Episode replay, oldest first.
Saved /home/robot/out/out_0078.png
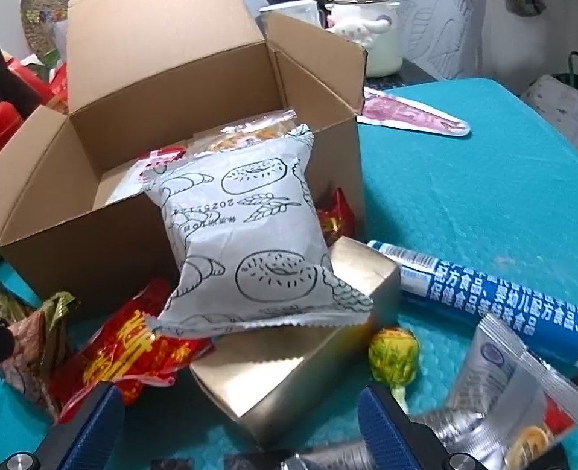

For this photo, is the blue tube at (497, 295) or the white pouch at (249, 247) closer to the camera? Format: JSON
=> {"answer": "white pouch"}
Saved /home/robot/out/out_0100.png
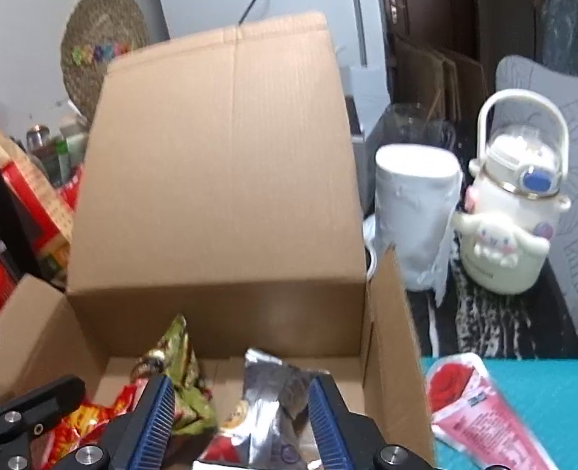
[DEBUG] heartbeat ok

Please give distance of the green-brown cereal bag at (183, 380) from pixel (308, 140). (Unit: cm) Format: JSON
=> {"answer_cm": 18.9}
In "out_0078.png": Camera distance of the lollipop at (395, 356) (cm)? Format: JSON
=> {"answer_cm": 15.4}
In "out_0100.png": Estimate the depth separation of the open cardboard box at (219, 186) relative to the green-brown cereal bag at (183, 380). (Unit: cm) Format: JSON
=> {"answer_cm": 3.5}
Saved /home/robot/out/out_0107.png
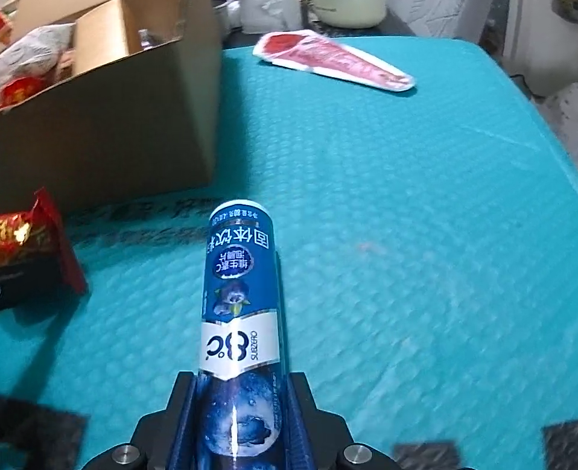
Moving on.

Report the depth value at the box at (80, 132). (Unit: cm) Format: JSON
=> {"answer_cm": 16.1}
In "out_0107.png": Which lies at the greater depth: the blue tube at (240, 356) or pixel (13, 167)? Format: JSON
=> {"answer": "pixel (13, 167)"}
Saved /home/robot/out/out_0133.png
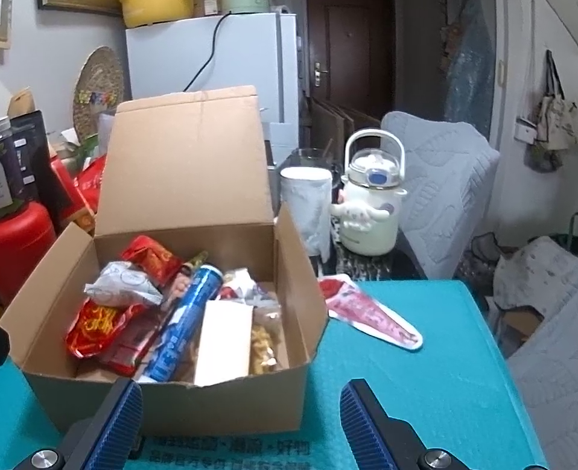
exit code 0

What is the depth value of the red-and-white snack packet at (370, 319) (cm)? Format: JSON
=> {"answer_cm": 41.6}
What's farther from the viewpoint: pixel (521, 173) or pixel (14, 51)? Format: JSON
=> {"answer": "pixel (521, 173)"}
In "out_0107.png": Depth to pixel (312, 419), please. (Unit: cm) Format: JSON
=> {"answer_cm": 8.7}
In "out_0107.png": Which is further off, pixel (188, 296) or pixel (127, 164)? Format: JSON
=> {"answer": "pixel (127, 164)"}
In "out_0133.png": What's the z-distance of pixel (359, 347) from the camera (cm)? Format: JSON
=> {"answer_cm": 38.8}
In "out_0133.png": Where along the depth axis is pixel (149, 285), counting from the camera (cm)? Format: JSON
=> {"answer_cm": 37.4}
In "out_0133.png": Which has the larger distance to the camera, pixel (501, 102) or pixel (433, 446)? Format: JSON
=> {"answer": "pixel (501, 102)"}
